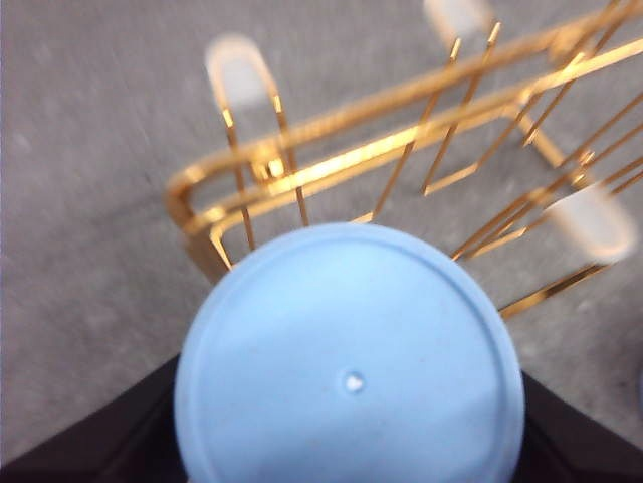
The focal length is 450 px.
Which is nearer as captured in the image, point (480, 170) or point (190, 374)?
point (190, 374)

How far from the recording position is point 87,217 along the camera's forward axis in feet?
0.94

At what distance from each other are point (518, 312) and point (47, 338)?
27.5 cm

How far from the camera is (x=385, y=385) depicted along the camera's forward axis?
0.08 metres

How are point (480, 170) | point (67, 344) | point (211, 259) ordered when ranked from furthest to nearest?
point (480, 170), point (67, 344), point (211, 259)

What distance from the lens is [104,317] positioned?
0.873 feet

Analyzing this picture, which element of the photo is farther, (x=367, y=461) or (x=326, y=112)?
(x=326, y=112)

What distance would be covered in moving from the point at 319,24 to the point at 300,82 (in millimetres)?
56

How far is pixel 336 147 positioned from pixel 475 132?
3.88 inches

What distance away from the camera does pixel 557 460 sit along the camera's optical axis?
69 millimetres

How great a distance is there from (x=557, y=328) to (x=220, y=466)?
25.2cm

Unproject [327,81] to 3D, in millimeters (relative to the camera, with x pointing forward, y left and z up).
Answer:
(332, 5, 116)

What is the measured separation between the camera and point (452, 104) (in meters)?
0.33

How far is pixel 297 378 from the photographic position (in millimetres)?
79

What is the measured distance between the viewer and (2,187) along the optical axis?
29.2 centimetres

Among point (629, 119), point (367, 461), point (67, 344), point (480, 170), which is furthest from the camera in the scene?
point (629, 119)

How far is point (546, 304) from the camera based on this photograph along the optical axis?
11.00 inches

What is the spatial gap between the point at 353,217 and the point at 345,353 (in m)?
0.21

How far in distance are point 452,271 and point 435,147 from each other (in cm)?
24.5

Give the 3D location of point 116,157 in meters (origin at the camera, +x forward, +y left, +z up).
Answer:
(0.302, 0.144, 0.055)

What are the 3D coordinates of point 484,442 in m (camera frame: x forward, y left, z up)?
(0.077, -0.025, -0.034)

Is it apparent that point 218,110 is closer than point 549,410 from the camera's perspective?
No

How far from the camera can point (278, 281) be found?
84mm
